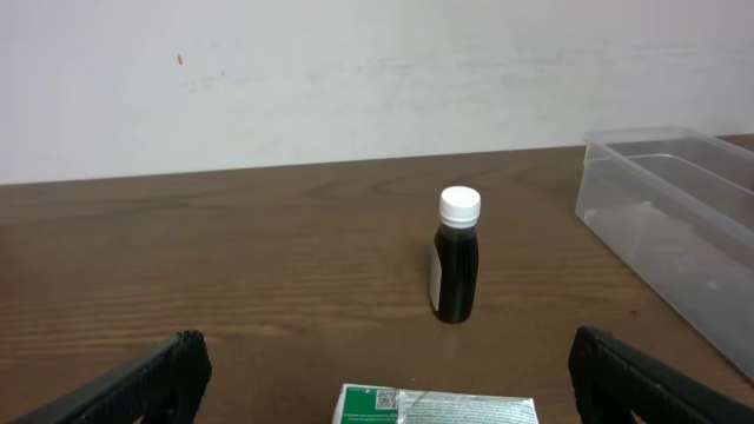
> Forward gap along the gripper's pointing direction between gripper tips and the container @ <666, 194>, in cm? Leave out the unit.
21.7
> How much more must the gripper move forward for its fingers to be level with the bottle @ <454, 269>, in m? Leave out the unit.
0.175
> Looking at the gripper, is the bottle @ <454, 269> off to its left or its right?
right
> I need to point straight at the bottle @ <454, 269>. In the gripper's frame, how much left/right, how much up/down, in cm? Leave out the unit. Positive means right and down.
5.8, 9.6
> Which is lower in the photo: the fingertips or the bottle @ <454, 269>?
the fingertips
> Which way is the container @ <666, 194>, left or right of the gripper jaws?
right
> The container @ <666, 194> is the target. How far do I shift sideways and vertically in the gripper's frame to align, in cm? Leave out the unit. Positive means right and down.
23.7, 5.2
